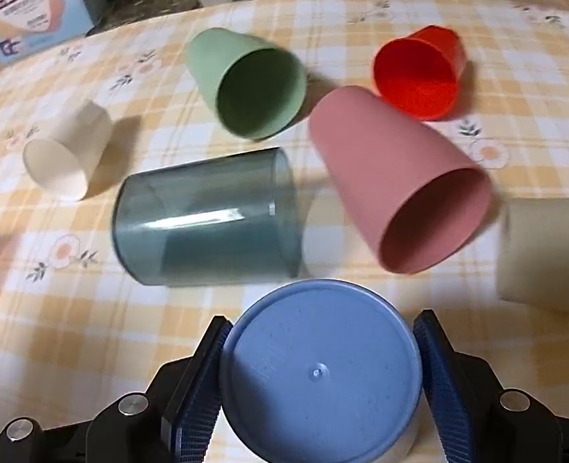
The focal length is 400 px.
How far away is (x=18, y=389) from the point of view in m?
0.217

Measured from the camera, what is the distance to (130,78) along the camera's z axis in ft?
1.301

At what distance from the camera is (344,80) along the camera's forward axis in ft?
1.069

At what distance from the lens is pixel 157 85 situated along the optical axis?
375 millimetres

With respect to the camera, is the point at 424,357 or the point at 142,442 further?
the point at 424,357

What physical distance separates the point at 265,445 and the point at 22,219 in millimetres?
321

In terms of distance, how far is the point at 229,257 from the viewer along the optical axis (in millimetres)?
197

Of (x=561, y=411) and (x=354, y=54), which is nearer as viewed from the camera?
(x=561, y=411)

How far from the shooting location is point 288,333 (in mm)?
105

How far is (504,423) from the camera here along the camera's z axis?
6.4cm

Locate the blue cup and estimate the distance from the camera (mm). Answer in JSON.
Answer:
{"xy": [320, 384], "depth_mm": 96}

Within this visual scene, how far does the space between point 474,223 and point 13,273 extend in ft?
1.100

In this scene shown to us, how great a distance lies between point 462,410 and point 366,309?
0.133 ft

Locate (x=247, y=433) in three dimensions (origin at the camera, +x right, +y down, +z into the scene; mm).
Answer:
(-10, 51, 93)

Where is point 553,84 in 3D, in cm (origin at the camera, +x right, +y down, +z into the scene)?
(24.0, -13.4, 28.8)

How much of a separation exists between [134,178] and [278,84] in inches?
5.57

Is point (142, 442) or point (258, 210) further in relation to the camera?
point (258, 210)

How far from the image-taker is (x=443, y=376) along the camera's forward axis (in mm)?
84
